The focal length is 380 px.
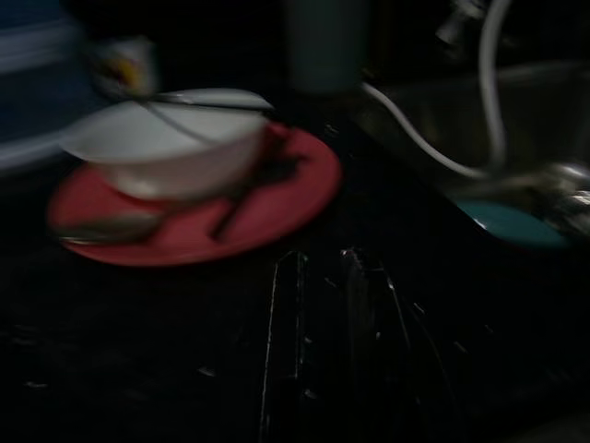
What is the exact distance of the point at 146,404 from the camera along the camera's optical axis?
16.0cm

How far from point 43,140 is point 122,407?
1.241ft

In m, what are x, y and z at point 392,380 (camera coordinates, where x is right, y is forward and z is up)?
(0.017, 0.067, -0.029)

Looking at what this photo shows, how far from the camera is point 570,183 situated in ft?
2.213

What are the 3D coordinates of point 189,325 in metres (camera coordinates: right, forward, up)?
(-0.056, 0.197, -0.056)

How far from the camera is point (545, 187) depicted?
683 mm

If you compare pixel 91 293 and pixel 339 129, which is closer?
pixel 91 293

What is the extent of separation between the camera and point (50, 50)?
404 millimetres

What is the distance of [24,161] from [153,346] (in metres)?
0.335

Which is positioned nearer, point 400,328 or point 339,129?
point 400,328

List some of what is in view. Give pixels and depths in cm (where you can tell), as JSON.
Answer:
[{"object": "round pink plate", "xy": [277, 198], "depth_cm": 29.1}, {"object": "white ceramic bowl", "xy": [162, 149]}]

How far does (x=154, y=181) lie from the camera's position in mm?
273

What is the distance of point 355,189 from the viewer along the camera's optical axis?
12.29 inches

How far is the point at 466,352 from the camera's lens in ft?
0.567

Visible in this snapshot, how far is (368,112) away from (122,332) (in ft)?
1.654

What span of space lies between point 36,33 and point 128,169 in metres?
0.251

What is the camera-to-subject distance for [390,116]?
60.2 centimetres

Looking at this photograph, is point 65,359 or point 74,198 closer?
point 65,359
